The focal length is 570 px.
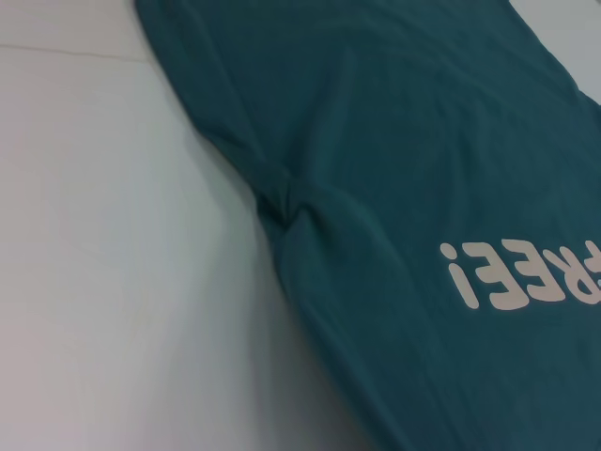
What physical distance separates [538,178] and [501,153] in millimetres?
37

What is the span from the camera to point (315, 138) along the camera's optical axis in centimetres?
41.2

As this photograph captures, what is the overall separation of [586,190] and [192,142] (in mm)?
355

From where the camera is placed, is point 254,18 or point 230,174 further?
point 254,18

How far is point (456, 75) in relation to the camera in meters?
0.563

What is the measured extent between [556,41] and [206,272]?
2.119ft

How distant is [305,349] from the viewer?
0.988 ft

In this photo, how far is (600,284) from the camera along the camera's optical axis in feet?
1.409

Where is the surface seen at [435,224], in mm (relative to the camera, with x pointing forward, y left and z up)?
(400, -98, 4)

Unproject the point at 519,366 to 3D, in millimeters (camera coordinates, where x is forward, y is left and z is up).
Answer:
(342, -134, -82)

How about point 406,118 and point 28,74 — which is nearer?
point 28,74

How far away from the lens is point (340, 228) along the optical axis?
34.4cm

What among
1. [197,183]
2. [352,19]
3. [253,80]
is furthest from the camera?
[352,19]

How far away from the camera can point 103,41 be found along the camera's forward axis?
395 millimetres

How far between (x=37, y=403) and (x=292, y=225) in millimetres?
163

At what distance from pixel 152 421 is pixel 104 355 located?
0.037 metres

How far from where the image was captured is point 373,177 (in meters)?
0.409

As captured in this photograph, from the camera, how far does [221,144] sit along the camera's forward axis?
1.203 feet

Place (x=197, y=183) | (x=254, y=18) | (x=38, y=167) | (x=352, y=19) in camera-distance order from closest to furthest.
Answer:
(x=38, y=167)
(x=197, y=183)
(x=254, y=18)
(x=352, y=19)

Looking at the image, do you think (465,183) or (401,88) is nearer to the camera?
(465,183)

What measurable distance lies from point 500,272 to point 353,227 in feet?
0.381

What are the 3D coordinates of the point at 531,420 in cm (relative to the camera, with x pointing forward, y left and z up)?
(31.9, -13.1, -10.6)

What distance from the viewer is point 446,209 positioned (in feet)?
1.366
